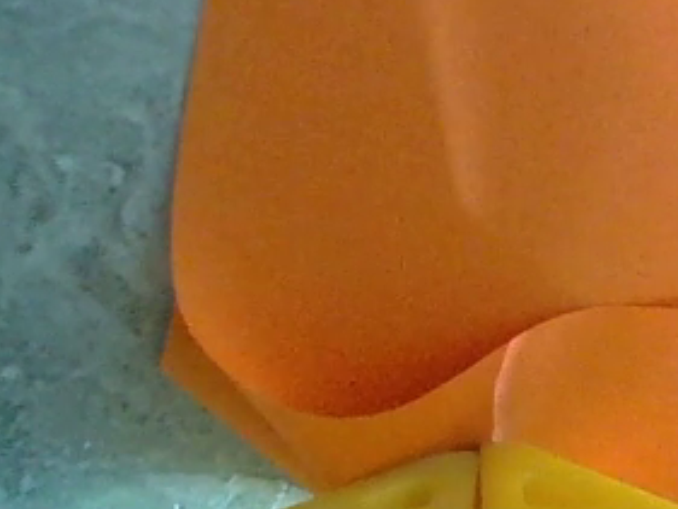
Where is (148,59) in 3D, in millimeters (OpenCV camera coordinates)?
(-11, -12, 57)

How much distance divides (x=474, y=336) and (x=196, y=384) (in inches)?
0.93

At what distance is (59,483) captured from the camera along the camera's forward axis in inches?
2.92

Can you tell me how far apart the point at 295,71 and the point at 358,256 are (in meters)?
0.017

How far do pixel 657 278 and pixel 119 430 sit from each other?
49 mm

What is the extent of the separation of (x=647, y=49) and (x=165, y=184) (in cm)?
3.8

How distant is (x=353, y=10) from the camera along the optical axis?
0.059m

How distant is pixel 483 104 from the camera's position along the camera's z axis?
0.068 m

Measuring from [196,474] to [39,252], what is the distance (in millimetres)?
26

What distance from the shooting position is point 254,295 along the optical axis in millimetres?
70

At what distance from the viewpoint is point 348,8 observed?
59 mm

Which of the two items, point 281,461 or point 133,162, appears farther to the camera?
point 281,461

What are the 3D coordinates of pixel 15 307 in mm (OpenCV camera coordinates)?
(-20, 3, 64)

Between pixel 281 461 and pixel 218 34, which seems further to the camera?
pixel 281 461

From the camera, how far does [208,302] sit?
69 mm

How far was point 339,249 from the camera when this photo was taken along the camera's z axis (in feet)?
0.233

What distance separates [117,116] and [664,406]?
0.219 ft

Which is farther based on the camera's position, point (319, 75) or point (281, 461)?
point (281, 461)

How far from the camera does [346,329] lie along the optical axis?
76 mm

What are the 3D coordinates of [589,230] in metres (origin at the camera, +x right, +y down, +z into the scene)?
(0.022, -0.002, 0.080)

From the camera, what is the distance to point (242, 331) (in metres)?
0.072
